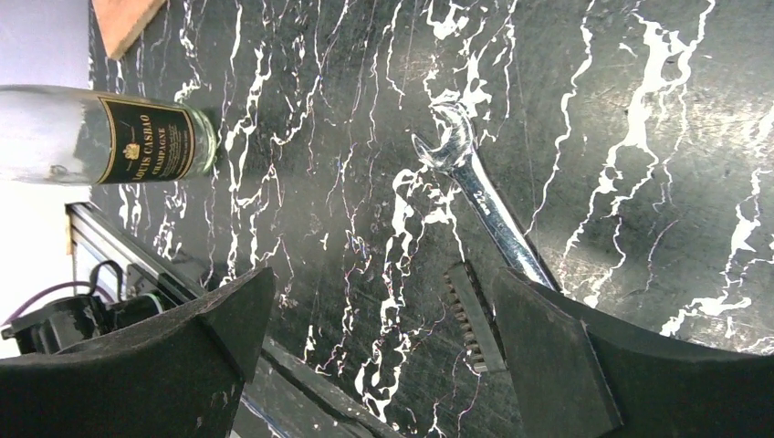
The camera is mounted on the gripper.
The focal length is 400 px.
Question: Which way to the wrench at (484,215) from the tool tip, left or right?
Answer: right

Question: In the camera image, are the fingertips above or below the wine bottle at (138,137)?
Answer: below

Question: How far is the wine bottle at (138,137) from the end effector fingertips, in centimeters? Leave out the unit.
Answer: 31.1

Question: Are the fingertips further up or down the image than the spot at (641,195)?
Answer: down

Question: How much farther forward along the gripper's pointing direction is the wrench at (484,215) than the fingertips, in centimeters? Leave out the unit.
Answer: 8.6

